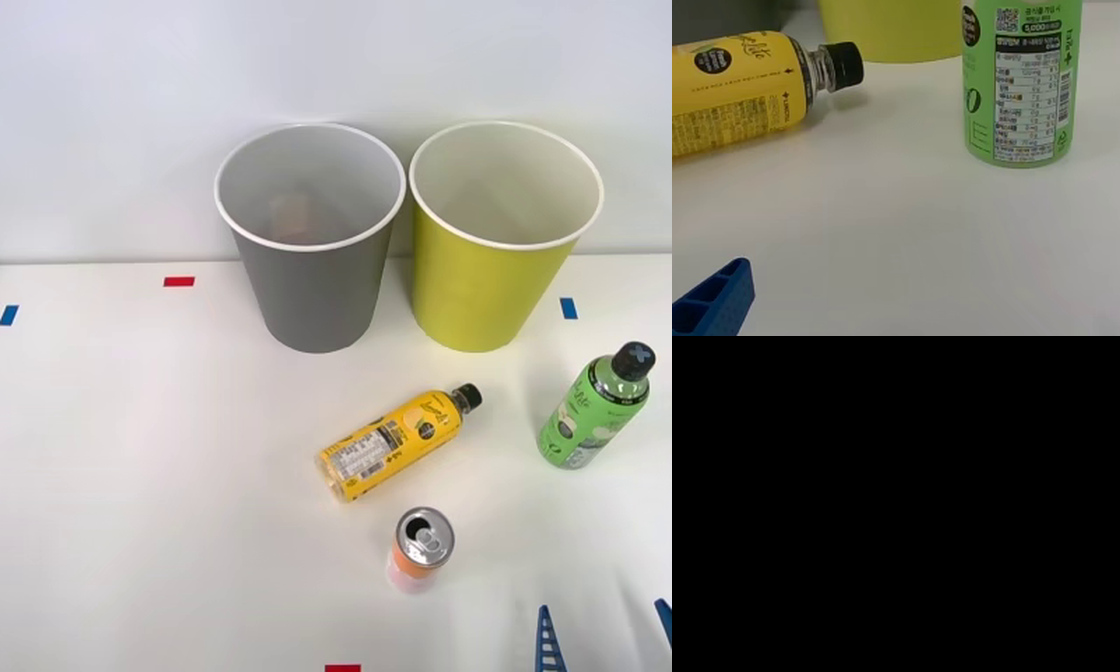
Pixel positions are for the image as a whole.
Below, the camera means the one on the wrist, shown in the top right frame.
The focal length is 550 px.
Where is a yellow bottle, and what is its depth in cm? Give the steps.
Position in the image: (728, 97)
Edge pixels: (725, 36), (747, 141)
Size in pixels = √((747 − 725)² + (141 − 36)²) = 107 px
Real size ≈ 6.4 cm
Depth = focal length × real size / size in pixels = 550 × 6.4 / 107 = 32.9 cm
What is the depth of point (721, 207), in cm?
28.1
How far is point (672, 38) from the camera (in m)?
0.460
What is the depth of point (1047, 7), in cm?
26.3
